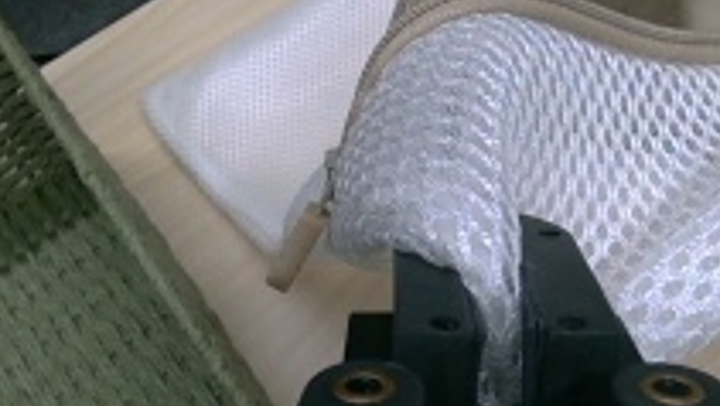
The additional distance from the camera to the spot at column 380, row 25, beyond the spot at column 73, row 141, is 5.9 inches.
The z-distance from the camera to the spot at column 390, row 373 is 3.0 inches.
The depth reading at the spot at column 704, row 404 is 2.7 inches.
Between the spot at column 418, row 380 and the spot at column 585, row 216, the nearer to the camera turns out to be the spot at column 418, row 380.
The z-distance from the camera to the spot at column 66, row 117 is 13.1 inches.
